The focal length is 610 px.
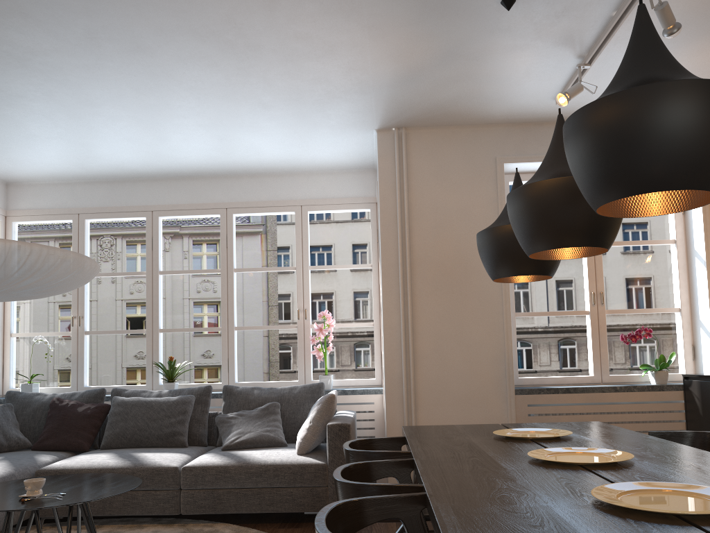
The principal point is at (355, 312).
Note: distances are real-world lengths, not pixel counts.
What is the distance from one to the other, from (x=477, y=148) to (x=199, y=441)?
3075 mm

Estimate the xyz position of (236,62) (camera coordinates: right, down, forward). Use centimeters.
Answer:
(-69, -145, 356)

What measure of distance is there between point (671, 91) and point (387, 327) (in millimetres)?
3286

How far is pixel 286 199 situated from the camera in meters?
5.61

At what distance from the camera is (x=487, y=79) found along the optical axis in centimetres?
386

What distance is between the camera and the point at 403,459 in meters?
2.34

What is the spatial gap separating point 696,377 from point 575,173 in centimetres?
336

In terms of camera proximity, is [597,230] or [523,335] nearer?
[597,230]

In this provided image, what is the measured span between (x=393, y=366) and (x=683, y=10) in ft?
9.05

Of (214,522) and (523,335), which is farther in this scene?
(523,335)

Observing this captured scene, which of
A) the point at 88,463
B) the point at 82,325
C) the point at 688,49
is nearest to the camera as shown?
the point at 688,49

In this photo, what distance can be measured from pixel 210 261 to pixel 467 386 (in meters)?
59.2

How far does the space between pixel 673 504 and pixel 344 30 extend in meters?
2.76

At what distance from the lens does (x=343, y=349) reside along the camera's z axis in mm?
59539

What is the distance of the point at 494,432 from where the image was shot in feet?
9.42

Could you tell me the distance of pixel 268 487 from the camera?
3.95 m

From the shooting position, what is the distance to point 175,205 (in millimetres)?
5635

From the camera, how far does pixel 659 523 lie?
52.3 inches

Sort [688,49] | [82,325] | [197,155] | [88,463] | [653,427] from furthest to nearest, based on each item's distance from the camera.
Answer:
1. [82,325]
2. [197,155]
3. [653,427]
4. [88,463]
5. [688,49]

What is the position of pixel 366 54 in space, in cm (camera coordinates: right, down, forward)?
(7, -147, 350)

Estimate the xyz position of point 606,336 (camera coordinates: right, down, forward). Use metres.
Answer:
(1.93, 0.19, 4.70)

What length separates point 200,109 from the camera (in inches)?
165

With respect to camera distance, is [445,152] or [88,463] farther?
[445,152]
